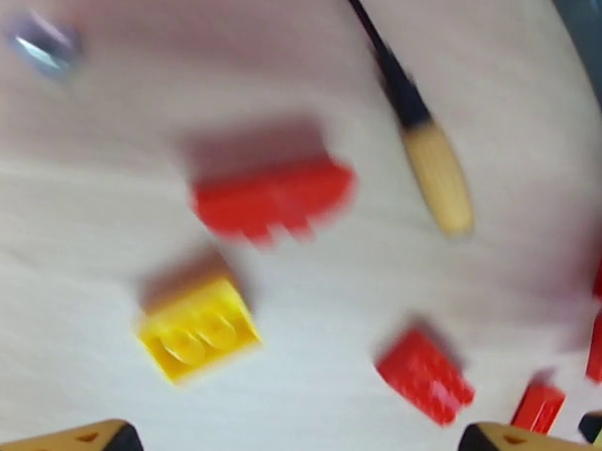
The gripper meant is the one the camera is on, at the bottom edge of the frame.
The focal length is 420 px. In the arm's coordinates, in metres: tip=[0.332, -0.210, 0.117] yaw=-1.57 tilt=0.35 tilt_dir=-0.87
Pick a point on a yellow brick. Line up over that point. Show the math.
Yellow brick: at (197, 329)
Spot straight below the gripper: (245, 309)
Gap right in the image ≈ -0.020 m
Gap up in the image ≈ -0.008 m
Image right, in the arm's axes = (cos(yaw), sin(yaw)) = (cos(-1.57), sin(-1.57)) = (0.001, -1.000)
Image up, in the arm's axes = (-sin(yaw), cos(yaw)) = (1.000, 0.001)
Move = gap right × image right + gap up × image up = -0.020 × (0.001, -1.000) + (-0.008) × (1.000, 0.001) = (-0.008, 0.020) m
Goal = tip + move = (0.332, -0.210) + (-0.008, 0.020) = (0.324, -0.190) m
Distance to move = √((-0.008)² + 0.020²) = 0.022 m
Already lined up (within 0.02 m)? 0.022 ≥ 0.02, so no
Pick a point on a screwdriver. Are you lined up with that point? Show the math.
Screwdriver: at (436, 174)
Spot straight below the gripper: (245, 309)
Gap right in the image ≈ 0.089 m
Gap up in the image ≈ 0.055 m
Image right, in the arm's axes = (cos(yaw), sin(yaw)) = (cos(-1.57), sin(-1.57)) = (0.001, -1.000)
Image up, in the arm's axes = (-sin(yaw), cos(yaw)) = (1.000, 0.001)
Move = gap right × image right + gap up × image up = 0.089 × (0.001, -1.000) + 0.055 × (1.000, 0.001) = (0.055, -0.089) m
Goal = tip + move = (0.332, -0.210) + (0.055, -0.089) = (0.387, -0.299) m
Distance to move = √(0.055² + (-0.089)²) = 0.105 m
Lined up (within 0.02 m)? 0.105 ≥ 0.02, so no
